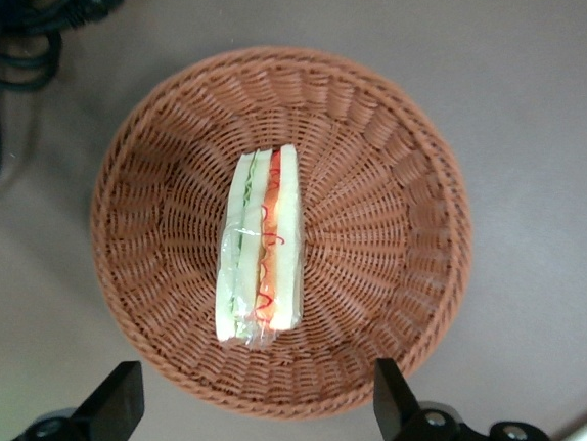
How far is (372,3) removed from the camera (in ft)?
1.042

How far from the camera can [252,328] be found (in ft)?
0.776

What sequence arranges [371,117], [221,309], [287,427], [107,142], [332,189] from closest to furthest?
1. [221,309]
2. [371,117]
3. [332,189]
4. [107,142]
5. [287,427]

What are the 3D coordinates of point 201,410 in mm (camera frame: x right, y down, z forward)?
(-92, 192, 395)

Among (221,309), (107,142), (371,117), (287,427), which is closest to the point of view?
(221,309)

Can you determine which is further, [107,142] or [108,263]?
[107,142]

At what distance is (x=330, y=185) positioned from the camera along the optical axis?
0.328 metres

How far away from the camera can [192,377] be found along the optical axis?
33.3 cm

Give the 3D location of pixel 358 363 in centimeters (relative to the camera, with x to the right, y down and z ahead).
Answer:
(5.6, 12.2, 33.2)

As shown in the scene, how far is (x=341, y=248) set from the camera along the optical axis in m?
0.333

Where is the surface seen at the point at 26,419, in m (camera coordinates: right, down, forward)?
(-0.278, 0.207, 0.416)

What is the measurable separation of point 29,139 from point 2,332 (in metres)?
0.194

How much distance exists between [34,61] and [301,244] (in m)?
0.272

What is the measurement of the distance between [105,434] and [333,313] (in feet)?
0.825

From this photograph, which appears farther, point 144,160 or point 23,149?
point 23,149

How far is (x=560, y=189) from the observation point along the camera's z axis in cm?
32.6

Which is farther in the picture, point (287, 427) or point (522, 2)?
point (287, 427)

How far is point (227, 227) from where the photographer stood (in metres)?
0.278

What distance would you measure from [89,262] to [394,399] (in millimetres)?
342

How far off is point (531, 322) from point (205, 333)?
0.975ft

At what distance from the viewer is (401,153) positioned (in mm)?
306

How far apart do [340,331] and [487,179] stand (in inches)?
7.21

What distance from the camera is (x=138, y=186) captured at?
32.6cm
